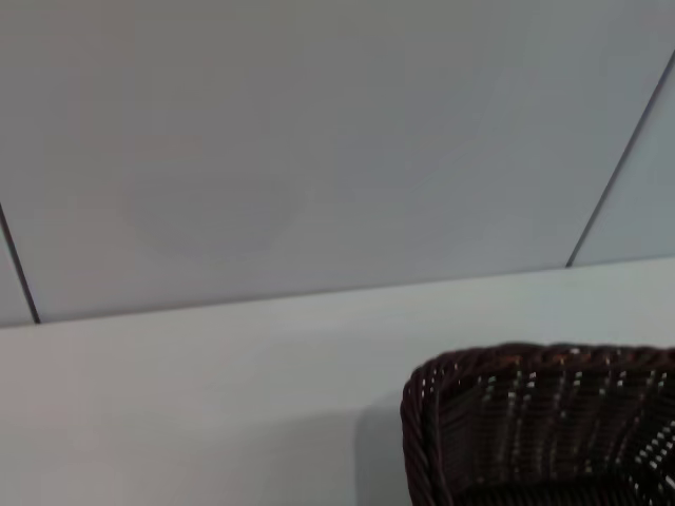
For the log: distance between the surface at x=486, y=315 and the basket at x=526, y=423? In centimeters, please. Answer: 14.3
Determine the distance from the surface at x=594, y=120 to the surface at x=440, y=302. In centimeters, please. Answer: 17.5
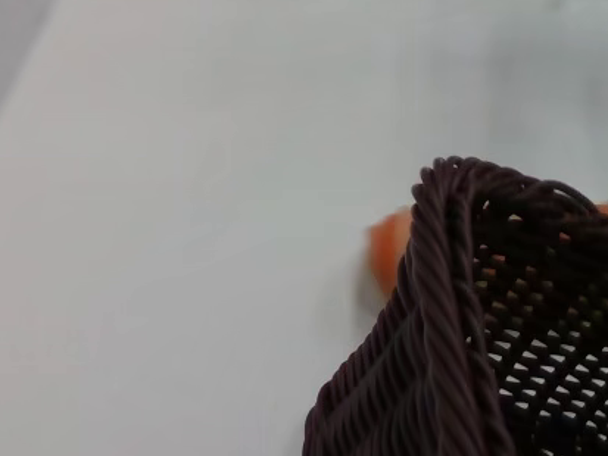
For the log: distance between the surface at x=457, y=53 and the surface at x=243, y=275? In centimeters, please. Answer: 21.7
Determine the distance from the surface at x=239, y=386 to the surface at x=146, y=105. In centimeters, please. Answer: 24.8
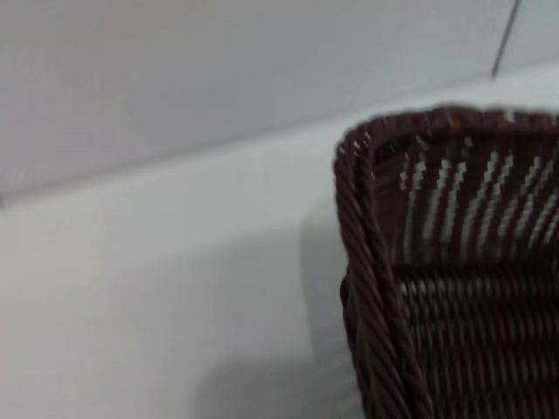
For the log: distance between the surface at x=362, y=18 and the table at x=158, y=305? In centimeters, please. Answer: 25.6
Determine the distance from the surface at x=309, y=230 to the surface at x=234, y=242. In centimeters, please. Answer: 5.6
